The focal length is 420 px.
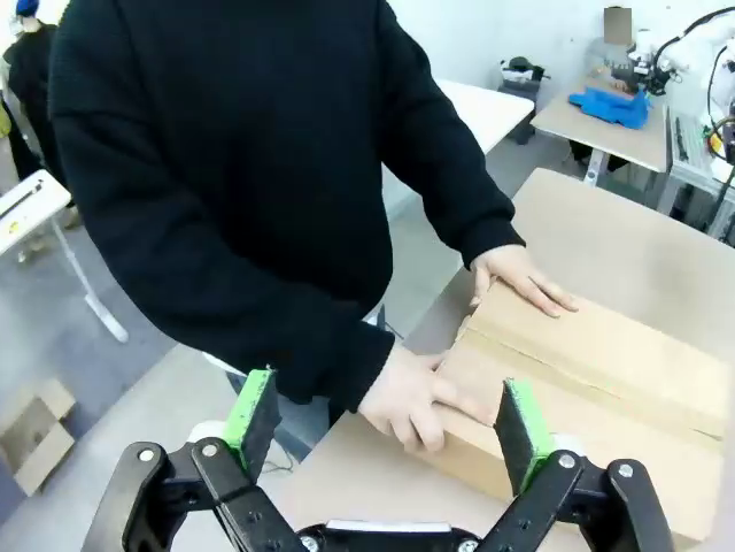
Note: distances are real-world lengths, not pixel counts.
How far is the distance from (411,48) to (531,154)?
238.9cm

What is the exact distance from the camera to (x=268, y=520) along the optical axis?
0.264 ft

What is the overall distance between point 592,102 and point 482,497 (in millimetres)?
1736

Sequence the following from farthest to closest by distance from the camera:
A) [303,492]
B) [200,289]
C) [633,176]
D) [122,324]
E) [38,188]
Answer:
1. [633,176]
2. [122,324]
3. [38,188]
4. [303,492]
5. [200,289]

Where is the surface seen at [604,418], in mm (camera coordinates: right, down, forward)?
(243, 139, 364)

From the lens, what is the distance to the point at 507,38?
8.633 feet

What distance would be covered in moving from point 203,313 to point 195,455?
0.842 ft

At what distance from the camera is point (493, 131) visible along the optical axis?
108.2 cm

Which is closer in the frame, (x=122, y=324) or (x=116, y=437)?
(x=116, y=437)

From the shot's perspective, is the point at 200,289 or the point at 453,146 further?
the point at 453,146

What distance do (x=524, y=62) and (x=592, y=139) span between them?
1.53 meters

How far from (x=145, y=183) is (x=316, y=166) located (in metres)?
0.18

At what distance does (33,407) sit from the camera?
1.31 m

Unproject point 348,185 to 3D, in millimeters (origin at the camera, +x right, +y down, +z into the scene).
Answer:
(-22, -109, 466)

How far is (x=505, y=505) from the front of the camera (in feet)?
1.32

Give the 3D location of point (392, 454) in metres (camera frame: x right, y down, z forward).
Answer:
(0.029, 0.203, 0.461)

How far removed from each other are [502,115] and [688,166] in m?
0.85

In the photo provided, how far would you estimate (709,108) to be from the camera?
1663 millimetres

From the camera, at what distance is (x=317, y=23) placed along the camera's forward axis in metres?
0.36

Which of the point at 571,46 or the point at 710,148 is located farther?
the point at 571,46

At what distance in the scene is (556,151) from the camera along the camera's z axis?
2.61 m

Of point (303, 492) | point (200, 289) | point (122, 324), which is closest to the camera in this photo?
point (200, 289)

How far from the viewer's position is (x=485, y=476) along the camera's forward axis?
39.0cm
